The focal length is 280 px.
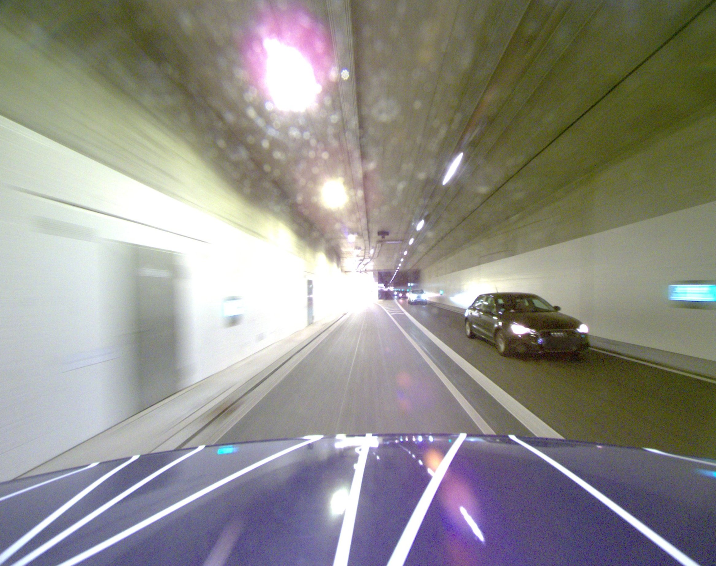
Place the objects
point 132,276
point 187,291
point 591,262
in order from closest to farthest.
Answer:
point 132,276, point 187,291, point 591,262

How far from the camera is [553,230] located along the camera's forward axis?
9.88 m

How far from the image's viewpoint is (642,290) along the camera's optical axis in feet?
20.8

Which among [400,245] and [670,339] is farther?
[400,245]

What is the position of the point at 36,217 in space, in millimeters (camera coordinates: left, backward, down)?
(2931, -2717, -598)

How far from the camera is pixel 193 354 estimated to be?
4.85 m

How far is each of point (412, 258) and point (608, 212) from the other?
69.0 feet

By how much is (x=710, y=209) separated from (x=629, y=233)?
1.69 metres

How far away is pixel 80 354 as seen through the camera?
303 cm

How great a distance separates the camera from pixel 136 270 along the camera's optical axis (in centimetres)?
376

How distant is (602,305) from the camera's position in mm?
7466

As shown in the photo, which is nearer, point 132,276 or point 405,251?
point 132,276

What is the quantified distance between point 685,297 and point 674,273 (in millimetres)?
562

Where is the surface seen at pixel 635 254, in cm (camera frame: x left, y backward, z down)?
(-681, -653, -69)

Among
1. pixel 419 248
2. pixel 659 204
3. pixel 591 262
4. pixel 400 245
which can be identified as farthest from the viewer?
pixel 419 248

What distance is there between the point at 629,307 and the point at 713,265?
1.98 meters

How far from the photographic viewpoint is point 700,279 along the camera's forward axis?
514 cm

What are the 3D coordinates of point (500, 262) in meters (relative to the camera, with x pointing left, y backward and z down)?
(-7.59, -14.41, -1.09)

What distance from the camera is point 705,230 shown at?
509 centimetres

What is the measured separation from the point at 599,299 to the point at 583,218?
254cm

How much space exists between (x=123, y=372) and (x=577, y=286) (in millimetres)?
11138

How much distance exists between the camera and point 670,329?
18.6 ft
